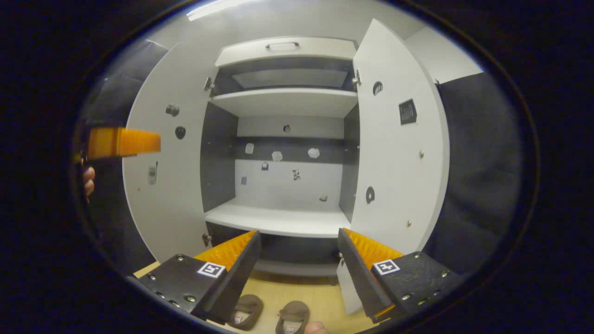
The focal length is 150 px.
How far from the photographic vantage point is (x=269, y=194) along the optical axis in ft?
2.195

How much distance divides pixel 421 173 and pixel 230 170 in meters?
0.659

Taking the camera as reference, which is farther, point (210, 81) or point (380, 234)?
point (210, 81)

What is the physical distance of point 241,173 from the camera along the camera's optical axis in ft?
2.195

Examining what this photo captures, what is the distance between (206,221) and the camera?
0.416 metres

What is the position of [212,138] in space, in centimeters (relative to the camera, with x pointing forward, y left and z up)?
(44.0, 29.3, 12.0)

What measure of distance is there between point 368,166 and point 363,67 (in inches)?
11.11

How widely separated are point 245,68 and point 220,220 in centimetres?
58.8

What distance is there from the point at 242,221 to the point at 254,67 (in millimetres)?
588

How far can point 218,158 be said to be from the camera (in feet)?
1.655

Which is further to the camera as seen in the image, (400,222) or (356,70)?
(356,70)

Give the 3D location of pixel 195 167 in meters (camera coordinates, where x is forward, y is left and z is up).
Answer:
(0.361, 0.300, 0.008)

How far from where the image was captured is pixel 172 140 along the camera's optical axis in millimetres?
253

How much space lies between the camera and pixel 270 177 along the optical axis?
2.175 ft

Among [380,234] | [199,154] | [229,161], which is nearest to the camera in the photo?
[380,234]

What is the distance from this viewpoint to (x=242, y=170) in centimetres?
66.7

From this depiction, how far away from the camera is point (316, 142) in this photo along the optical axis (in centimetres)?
64.0

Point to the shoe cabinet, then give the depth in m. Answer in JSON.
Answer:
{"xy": [283, 218], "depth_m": 0.516}
